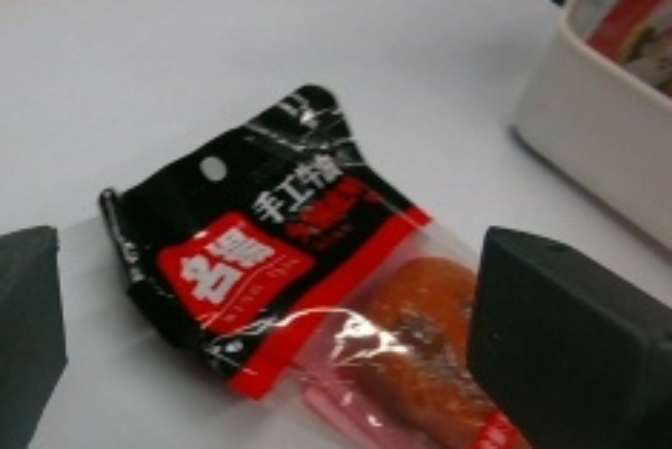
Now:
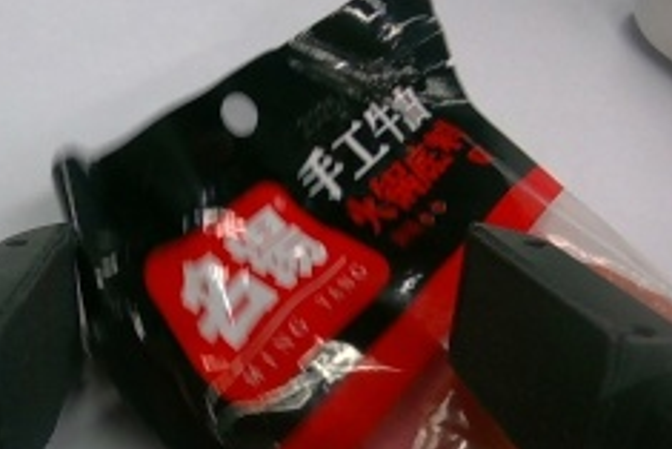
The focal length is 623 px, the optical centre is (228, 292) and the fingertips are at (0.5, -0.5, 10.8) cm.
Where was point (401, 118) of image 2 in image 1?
[321, 174]
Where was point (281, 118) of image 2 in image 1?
[240, 172]
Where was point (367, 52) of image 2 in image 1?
[296, 132]
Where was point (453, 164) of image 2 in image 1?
[356, 202]
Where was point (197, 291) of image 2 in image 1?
[191, 273]
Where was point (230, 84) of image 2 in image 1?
[206, 150]
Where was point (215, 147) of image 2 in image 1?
[198, 189]
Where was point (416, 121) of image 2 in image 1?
[331, 176]
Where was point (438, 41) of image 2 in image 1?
[343, 125]
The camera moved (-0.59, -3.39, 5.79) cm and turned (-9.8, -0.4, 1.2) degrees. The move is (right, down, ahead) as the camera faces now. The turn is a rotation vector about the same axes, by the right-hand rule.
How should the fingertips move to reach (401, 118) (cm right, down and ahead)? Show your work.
In image 1: (321, 174)
Lens distortion: small
Corrected for the turn = (321, 174) rotated by (9.8, 0.4, -1.2) degrees = (326, 56)
Shift in x = 326 - 401 = -75 px
Pixels from centre = 326 - 228 = 98 px
Depth = (focal length × move right - pixels from centre × move ahead) / shift = (623 × (-0.59) - 98 × 5.79) / (-75) = (-367.57 - 567.42) / (-75) = -934.99 / (-75) = 12.5 cm
Right of the camera = (x - centre x) × depth / focal length = (401 - 228) × 12.5 / 623 = 3.5 cm
Down from the camera = (y - centre y) × depth / focal length = (118 - 292) × 12.5 / 623 = -3.5 cm
Offset = (right, down, depth) - fingertips = (3.5, -3.5, 12.5) - (0.5, -0.5, 10.8) = (3.0, -3.0, 1.7) cm
Between the fingers? no
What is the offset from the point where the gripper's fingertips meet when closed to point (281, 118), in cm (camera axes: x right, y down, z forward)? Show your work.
In image 1: (240, 172)
Lens distortion: small
Corrected for the turn = (240, 172) rotated by (9.8, 0.4, -1.2) degrees = (241, 56)
Shift in y = 56 - 118 = -62 px
Pixels from centre = 56 - 292 = -236 px
Depth = (focal length × move down - pixels from centre × move ahead) / shift = (623 × (-3.39) - (-236) × 5.79) / (-62) = (-2111.97 - (-1366.44)) / (-62) = -745.53 / (-62) = 12.0 cm
Right of the camera = (x - centre x) × depth / focal length = (281 - 228) × 12.0 / 623 = 1.0 cm
Down from the camera = (y - centre y) × depth / focal length = (118 - 292) × 12.0 / 623 = -3.4 cm
Offset = (right, down, depth) - fingertips = (1.0, -3.4, 12.0) - (0.5, -0.5, 10.8) = (0.5, -2.9, 1.2) cm
Between the fingers? no
